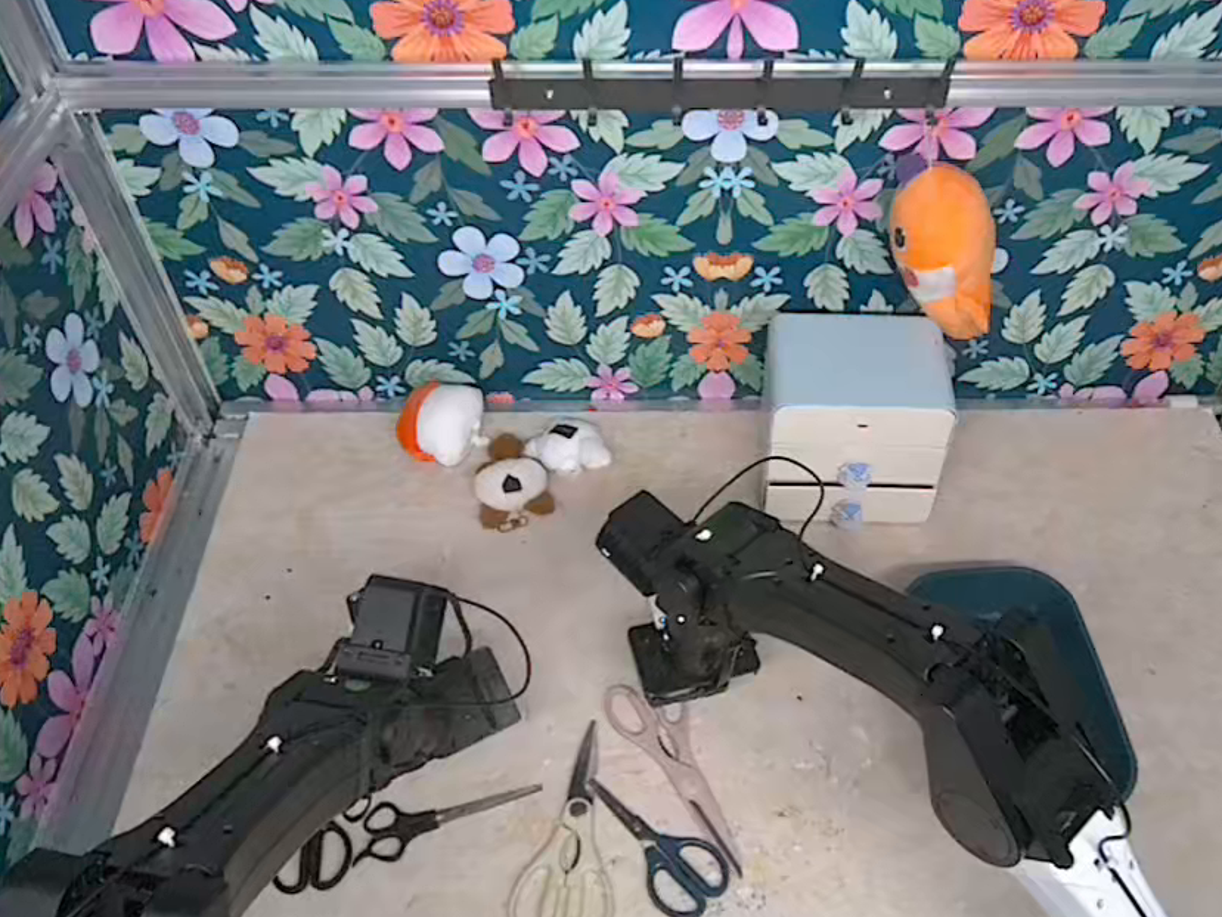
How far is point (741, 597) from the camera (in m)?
0.736
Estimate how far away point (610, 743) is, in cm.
96.5
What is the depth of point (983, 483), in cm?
116.7
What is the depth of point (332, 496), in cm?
115.2
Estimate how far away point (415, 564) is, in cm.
109.4
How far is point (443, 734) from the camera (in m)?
0.806
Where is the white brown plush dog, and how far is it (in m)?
(511, 485), 1.113 m
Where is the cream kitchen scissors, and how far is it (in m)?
(568, 891), 0.878 m
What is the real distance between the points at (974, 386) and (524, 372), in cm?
52.2
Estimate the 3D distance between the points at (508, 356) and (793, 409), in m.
0.366
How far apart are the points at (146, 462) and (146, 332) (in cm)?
14.0
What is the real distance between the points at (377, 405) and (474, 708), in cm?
54.6
